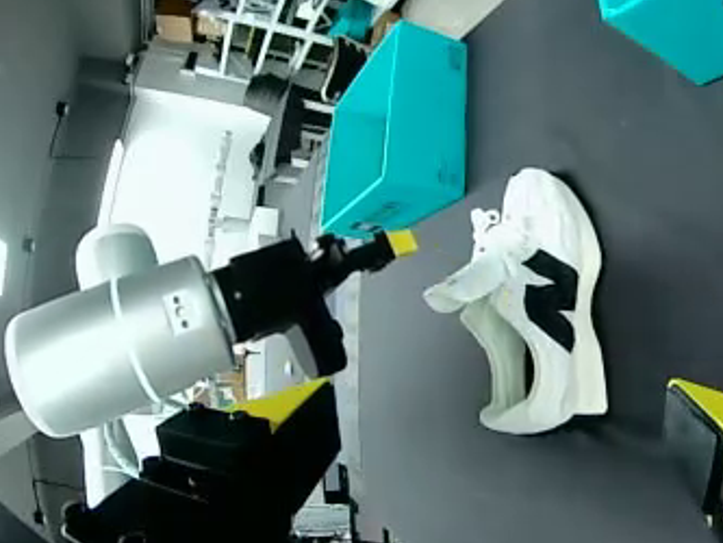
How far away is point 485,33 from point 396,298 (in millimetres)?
526

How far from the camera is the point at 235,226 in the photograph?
4.17m

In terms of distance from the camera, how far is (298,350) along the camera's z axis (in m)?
0.39

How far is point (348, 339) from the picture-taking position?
1.20 meters

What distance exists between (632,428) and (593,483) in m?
0.08

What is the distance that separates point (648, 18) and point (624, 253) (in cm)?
23.1

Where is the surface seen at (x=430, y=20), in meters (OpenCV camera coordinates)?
(0.402, -1.756, 2.851)

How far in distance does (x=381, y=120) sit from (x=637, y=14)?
853mm

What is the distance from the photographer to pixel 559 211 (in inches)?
16.96

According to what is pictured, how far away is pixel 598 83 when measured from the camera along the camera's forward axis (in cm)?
43.1

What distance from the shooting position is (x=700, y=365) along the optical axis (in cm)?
29.7

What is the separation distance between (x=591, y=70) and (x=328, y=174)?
2.156 ft

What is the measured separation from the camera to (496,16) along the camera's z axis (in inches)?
25.68

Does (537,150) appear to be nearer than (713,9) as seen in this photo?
No

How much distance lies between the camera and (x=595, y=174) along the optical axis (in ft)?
1.41

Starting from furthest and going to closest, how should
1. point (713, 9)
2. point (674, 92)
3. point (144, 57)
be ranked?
point (144, 57) > point (674, 92) > point (713, 9)

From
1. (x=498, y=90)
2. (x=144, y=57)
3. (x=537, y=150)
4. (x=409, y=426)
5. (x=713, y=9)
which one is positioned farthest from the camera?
(x=144, y=57)

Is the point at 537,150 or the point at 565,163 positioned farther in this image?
the point at 537,150

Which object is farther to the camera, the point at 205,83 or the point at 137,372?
the point at 205,83

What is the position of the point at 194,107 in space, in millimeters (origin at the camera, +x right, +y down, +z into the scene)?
(-2005, -1734, 4739)

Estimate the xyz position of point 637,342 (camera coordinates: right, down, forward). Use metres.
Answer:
(0.251, 0.073, 0.366)

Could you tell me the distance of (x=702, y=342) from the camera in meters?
0.30

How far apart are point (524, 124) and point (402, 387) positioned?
53.3cm
